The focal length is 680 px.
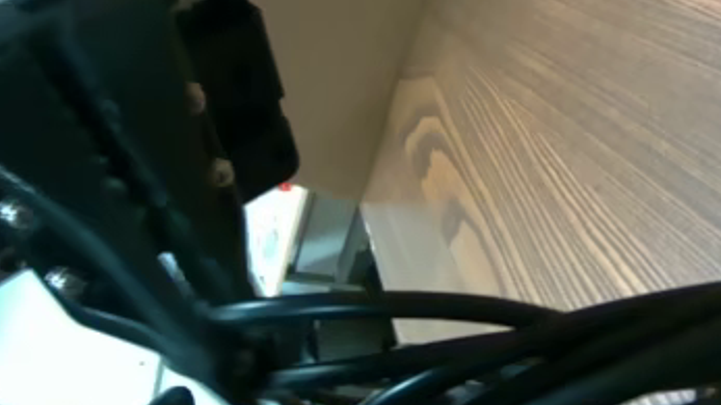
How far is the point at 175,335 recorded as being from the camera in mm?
102

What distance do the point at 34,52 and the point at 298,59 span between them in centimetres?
77.7

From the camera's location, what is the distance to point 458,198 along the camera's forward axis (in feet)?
2.074

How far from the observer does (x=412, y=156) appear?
0.778 meters

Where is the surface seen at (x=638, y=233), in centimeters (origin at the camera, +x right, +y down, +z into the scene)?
(15.3, 1.7, 37.1)

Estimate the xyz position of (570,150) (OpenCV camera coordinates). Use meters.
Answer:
(0.141, -0.035, 0.453)

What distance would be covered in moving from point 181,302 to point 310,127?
837mm

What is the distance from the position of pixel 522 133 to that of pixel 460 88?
162 millimetres

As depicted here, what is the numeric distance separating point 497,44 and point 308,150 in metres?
0.404

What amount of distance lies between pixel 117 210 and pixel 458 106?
1.922ft

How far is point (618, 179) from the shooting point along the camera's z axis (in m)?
0.397

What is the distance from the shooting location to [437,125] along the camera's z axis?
2.351 ft

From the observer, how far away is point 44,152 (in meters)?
0.112

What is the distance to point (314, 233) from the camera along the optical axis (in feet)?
7.734

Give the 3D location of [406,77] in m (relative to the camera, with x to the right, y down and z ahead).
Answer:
(0.059, -0.161, 0.863)

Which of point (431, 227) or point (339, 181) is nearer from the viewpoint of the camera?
point (431, 227)

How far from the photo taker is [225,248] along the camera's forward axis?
0.108 metres

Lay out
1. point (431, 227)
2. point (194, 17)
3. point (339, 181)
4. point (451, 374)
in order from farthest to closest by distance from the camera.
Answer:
point (339, 181) > point (431, 227) > point (194, 17) > point (451, 374)

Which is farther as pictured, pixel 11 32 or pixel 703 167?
pixel 703 167

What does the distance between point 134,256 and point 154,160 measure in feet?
0.054

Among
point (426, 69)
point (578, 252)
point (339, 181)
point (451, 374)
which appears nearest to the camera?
point (451, 374)

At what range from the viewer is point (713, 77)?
13.15 inches

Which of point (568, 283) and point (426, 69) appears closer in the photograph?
point (568, 283)
